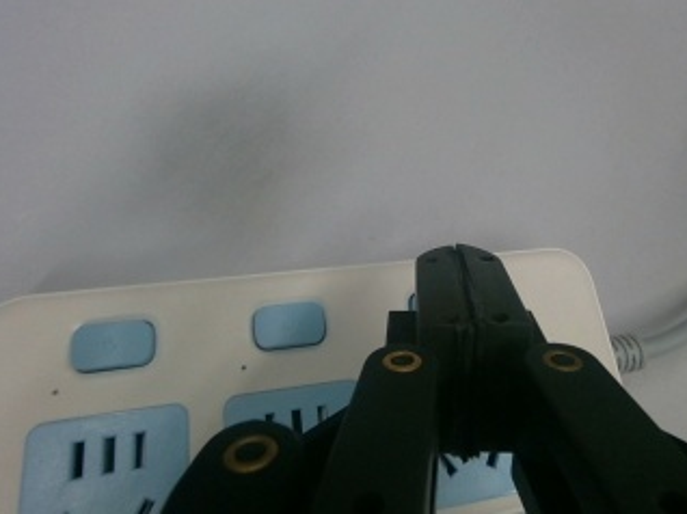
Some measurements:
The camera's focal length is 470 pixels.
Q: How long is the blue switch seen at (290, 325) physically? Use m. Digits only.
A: 0.02
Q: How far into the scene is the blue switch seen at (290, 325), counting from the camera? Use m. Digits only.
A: 0.13
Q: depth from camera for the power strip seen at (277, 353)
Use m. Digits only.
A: 0.12
